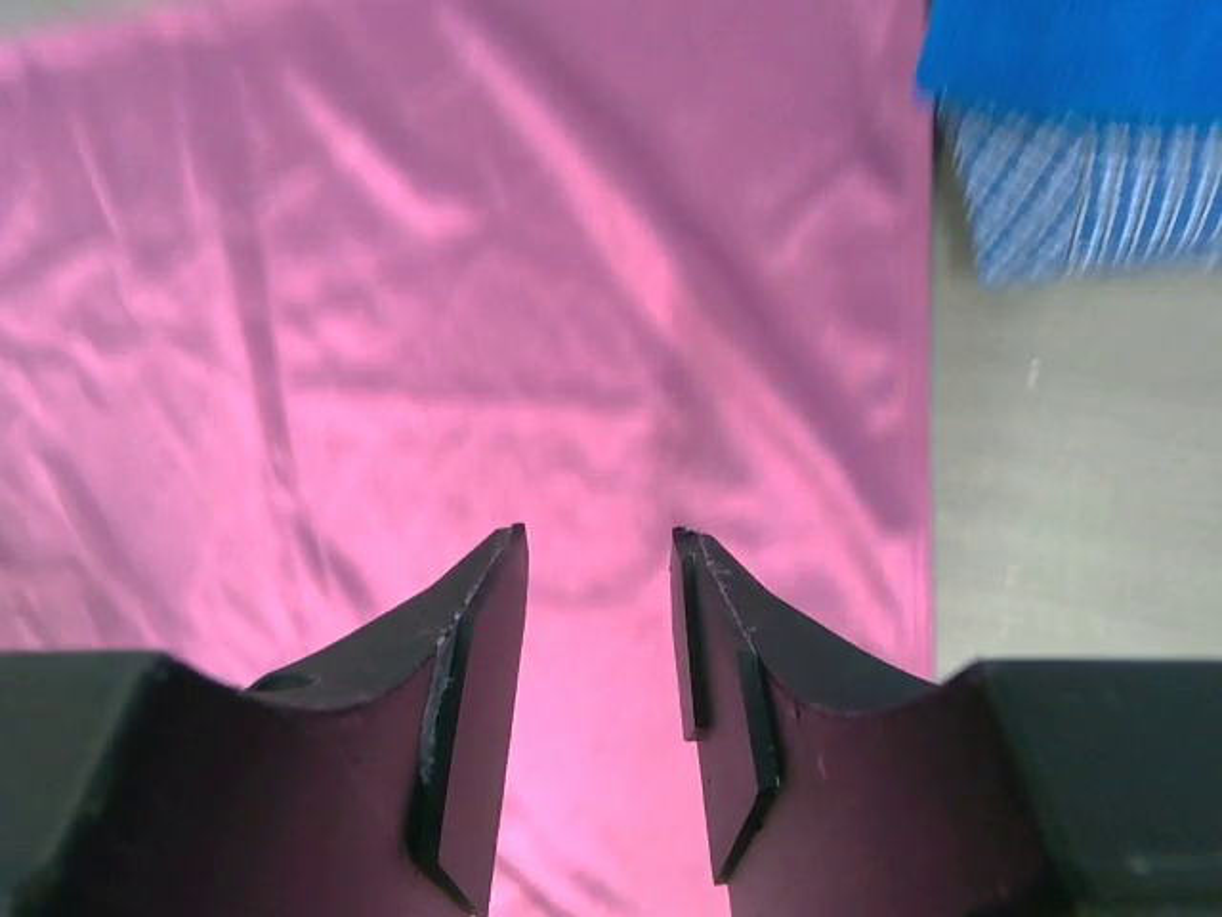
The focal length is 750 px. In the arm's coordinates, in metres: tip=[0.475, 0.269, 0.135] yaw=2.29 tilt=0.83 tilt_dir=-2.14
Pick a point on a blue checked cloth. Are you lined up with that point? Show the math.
Blue checked cloth: at (1079, 106)
Going straight down, the gripper lands at: (700, 485)
Error right in the image ≈ 0.102 m
Error up in the image ≈ 0.104 m
Image right, in the arm's axes = (cos(yaw), sin(yaw)) = (cos(2.29), sin(2.29)) = (-0.659, 0.752)
Image up, in the arm's axes = (-sin(yaw), cos(yaw)) = (-0.752, -0.659)
Move = error right · image right + error up · image up = 0.102 · (-0.659, 0.752) + 0.104 · (-0.752, -0.659) = (-0.145, 0.008) m
New position = tip + move = (0.475, 0.269) + (-0.145, 0.008) = (0.330, 0.277) m
Length of the move = √((-0.145)² + 0.008²) = 0.145 m
Lined up (within 0.02 m)? 0.145 ≥ 0.02, so no
